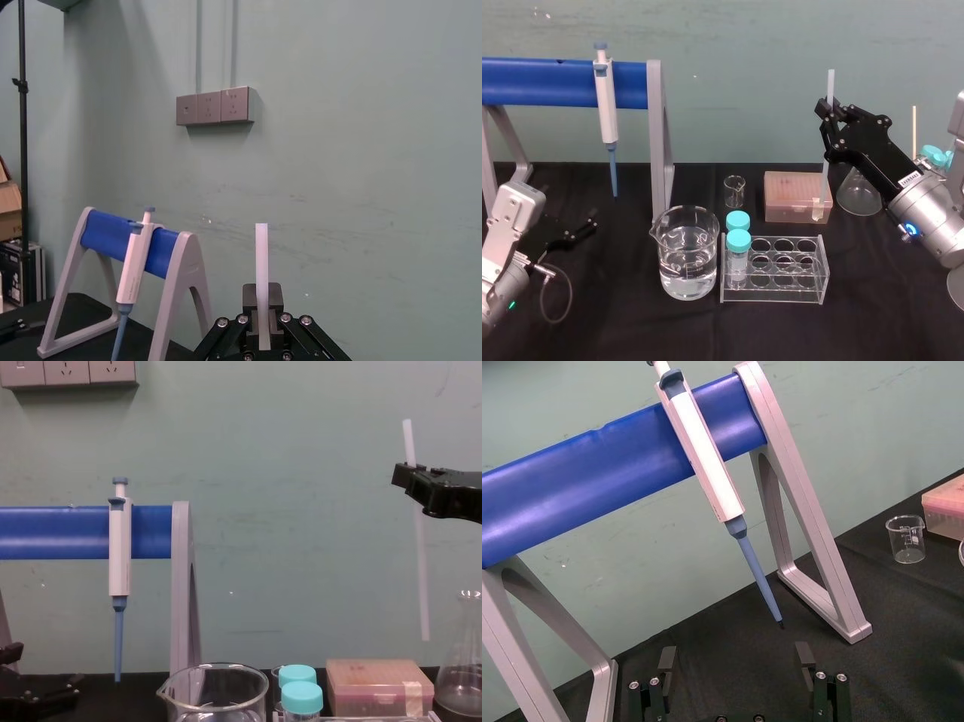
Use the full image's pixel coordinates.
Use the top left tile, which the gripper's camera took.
[INFO] the point at [108, 53] observed depth: 113.6 cm.
[INFO] line length the point at [311, 77] to the point at [66, 190]: 121.7 cm.
[INFO] camera range to the point at [194, 89]: 89.5 cm.
[INFO] direct distance the point at [194, 89]–the point at [397, 203]: 64.0 cm.
[INFO] closest to lens, the point at [311, 77] or the point at [66, 190]: The point at [311, 77].
